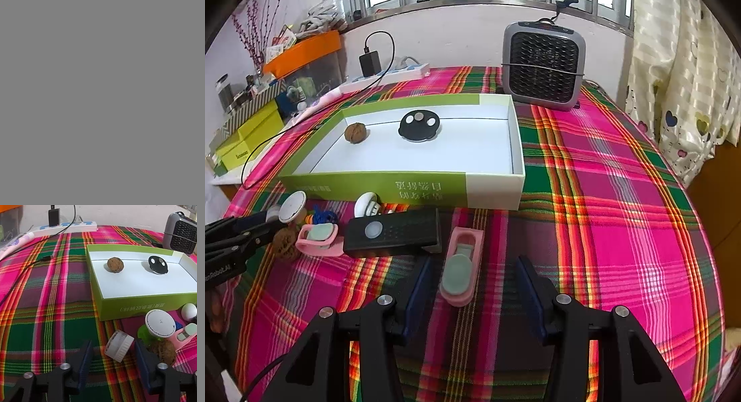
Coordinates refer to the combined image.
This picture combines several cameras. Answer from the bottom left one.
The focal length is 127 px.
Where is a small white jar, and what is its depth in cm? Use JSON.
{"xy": [119, 346], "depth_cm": 10.4}
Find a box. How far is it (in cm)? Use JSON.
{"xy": [151, 284], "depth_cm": 20.7}
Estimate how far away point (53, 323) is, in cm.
13.6
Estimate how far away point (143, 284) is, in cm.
20.4
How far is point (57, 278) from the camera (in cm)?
18.8
